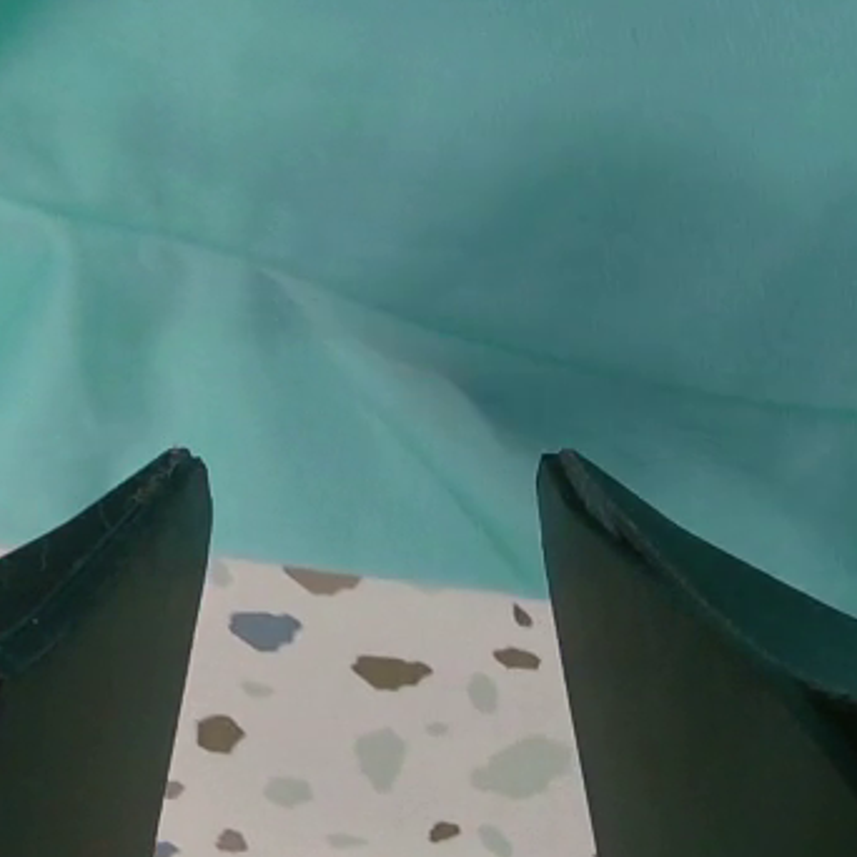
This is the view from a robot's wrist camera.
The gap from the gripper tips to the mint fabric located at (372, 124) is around 7 cm.
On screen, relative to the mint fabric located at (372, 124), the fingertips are lower.
